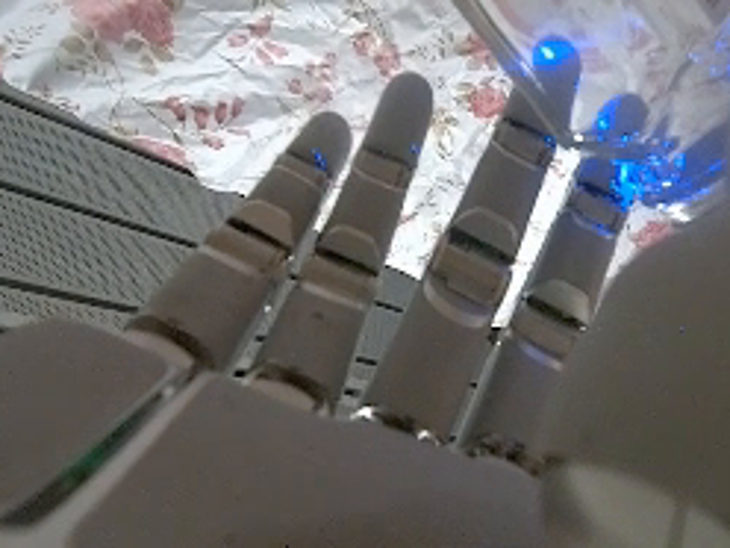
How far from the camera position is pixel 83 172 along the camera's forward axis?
1636 mm

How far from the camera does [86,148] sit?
1662mm

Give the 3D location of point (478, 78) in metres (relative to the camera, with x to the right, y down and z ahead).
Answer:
(0.130, -0.202, 0.717)

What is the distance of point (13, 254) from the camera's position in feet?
4.806

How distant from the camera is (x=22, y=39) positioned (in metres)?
0.704

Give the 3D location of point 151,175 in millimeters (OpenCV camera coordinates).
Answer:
(-531, -234, 1755)

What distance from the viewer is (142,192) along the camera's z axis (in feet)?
5.644

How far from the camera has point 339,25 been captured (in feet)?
2.192

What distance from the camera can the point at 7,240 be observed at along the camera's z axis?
4.817 ft

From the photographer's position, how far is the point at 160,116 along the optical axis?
2.545 ft

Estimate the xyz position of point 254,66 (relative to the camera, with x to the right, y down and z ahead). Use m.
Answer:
(-0.112, -0.204, 0.715)

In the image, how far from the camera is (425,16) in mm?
654
